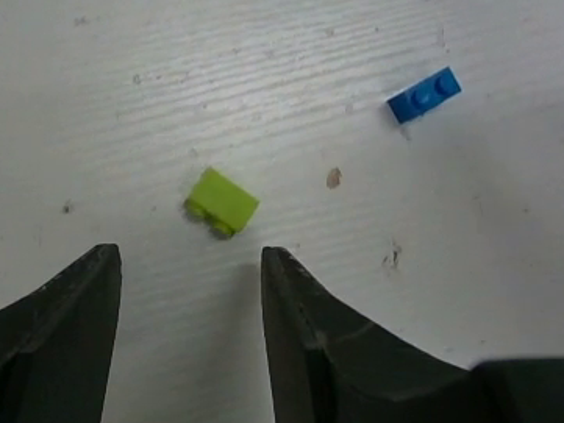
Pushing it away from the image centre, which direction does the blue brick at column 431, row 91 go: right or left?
Right.
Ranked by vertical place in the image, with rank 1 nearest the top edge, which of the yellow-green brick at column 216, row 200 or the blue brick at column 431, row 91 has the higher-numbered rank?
The yellow-green brick.
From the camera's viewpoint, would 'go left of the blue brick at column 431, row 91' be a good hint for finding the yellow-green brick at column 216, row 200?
Yes.
